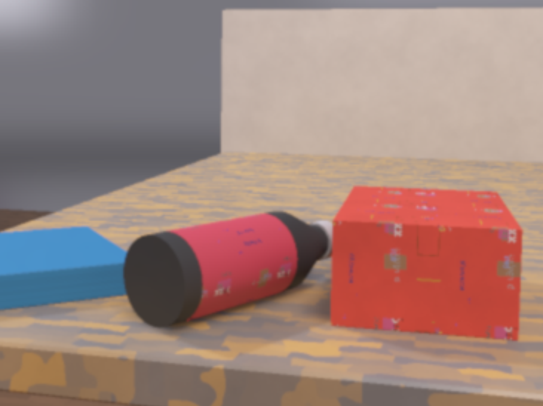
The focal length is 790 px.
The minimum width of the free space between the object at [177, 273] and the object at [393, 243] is 0.6 centimeters.
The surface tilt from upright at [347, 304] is 0°.
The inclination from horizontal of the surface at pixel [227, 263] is 71°.
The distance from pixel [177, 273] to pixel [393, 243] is 13.5 centimeters.
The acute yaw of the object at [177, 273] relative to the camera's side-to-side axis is 50°.
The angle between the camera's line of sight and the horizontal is 9°.
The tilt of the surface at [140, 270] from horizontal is 90°.
